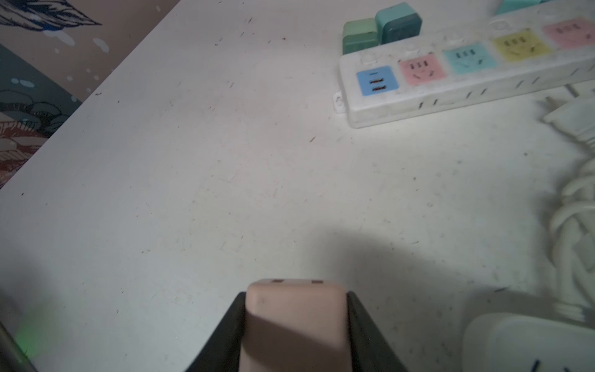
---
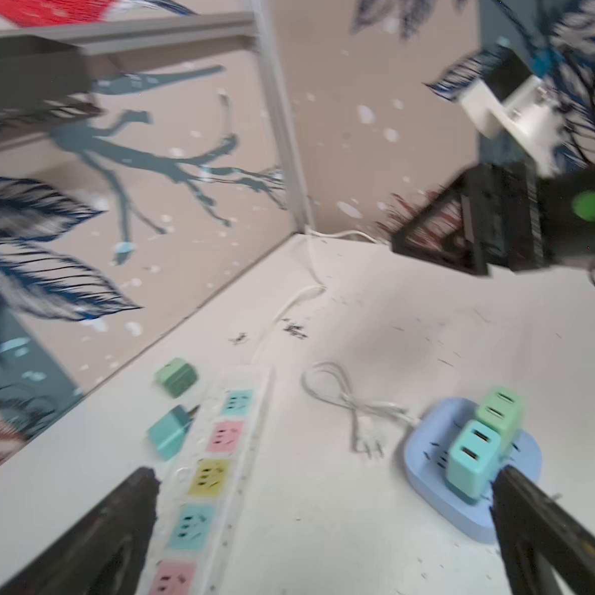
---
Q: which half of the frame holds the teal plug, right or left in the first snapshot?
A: right
